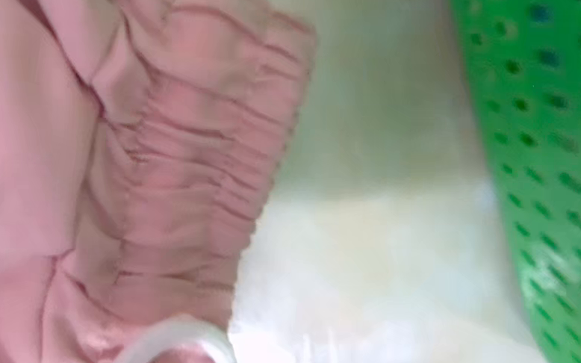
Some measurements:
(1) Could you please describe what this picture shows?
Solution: A pink garment with a gathered, elastic-looking edge lies on a pale, shiny surface, with a green perforated object on the right and part of a white, curved object at the bottom.
(2) Need the closer of the spot at pixel x=167, y=281 and the spot at pixel x=492, y=157 to the camera.
Solution: The spot at pixel x=167, y=281.
(3) Tell me how far into the scene the spot at pixel x=396, y=42 sits, measured from the camera. Use m.
Solution: 0.132m.
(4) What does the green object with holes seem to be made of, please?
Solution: It looks like plastic.
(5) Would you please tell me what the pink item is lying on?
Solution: The pink item is lying on a pale, shiny surface.
(6) The spot at pixel x=426, y=276 is how far from the camera? Use m.
Solution: 0.154m.
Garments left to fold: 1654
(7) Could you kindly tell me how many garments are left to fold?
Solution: 1654 garments
(8) closest to cam between the spot at pixel x=411, y=0 and the waistband seen at x=193, y=155?
Solution: The waistband seen at x=193, y=155.
